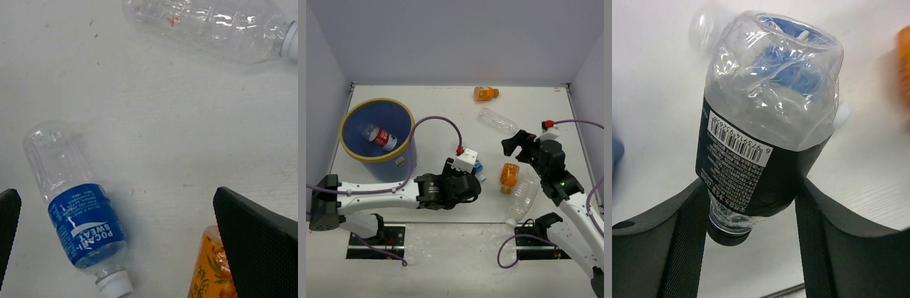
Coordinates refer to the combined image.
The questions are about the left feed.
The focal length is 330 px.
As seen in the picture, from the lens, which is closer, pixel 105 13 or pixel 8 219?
pixel 8 219

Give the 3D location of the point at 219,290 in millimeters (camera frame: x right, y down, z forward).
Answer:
(50, 102, 242)

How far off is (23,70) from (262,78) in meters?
0.356

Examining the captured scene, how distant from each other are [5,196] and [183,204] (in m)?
0.235

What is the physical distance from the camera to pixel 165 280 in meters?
0.328

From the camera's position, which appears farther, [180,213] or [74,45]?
[74,45]

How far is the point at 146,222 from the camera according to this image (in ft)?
1.159

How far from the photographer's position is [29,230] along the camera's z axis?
1.363 ft

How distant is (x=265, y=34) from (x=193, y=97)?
0.311 ft

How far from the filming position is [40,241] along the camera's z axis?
15.89 inches

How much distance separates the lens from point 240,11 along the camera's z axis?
1.031ft

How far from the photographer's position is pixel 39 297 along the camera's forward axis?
38.3 centimetres

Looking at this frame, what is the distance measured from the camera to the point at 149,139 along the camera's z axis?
379 mm

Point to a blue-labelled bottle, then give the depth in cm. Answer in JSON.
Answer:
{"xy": [82, 219], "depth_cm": 31.7}

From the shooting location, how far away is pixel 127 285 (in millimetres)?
309

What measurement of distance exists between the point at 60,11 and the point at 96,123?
21.7 centimetres

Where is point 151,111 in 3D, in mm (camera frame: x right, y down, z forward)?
(2, -43, 388)

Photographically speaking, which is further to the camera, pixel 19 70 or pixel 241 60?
pixel 19 70
